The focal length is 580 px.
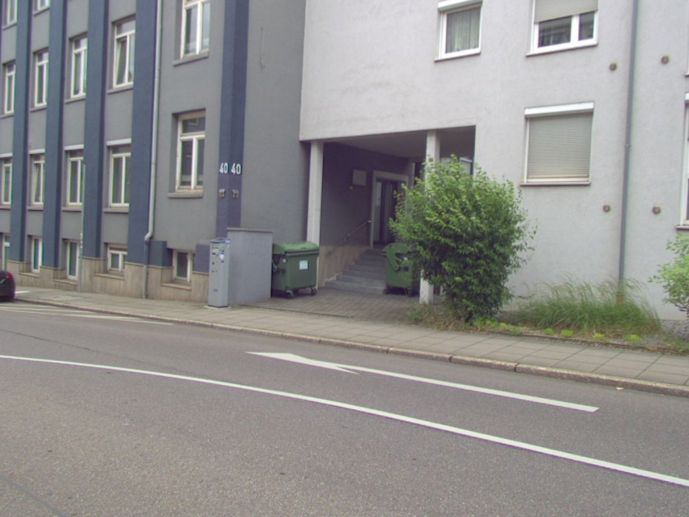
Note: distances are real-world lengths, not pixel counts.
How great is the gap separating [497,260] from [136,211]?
37.3 feet

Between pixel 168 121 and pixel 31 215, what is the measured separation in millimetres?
9406

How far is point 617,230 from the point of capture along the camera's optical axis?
11.6 meters

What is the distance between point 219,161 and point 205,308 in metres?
3.73

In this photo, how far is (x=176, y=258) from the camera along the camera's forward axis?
1694 cm

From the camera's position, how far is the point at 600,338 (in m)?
9.61

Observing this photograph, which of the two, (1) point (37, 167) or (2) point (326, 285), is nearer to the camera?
(2) point (326, 285)

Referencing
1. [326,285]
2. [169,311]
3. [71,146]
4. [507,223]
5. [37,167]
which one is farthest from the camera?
[37,167]

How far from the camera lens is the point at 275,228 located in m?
16.4

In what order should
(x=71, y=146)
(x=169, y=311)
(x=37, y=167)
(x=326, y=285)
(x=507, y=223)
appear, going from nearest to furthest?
(x=507, y=223)
(x=169, y=311)
(x=326, y=285)
(x=71, y=146)
(x=37, y=167)

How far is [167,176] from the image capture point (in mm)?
16683

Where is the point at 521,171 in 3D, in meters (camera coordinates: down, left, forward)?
(-1.85, -3.83, 12.84)

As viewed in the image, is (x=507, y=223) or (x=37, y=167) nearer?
(x=507, y=223)

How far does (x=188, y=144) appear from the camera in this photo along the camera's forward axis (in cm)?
1807

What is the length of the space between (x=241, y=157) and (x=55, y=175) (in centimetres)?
972

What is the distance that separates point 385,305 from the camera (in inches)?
576

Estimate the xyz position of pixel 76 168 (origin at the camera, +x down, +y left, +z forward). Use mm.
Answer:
(-3270, 10049, 21294)

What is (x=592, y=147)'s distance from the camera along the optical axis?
12031 millimetres

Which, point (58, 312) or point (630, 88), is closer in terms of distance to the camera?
point (630, 88)

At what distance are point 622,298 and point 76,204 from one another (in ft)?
57.8

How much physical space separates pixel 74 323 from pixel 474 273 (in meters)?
8.40

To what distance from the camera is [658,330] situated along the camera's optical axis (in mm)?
9974

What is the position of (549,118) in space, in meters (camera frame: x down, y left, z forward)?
(-2.89, -4.36, 12.55)
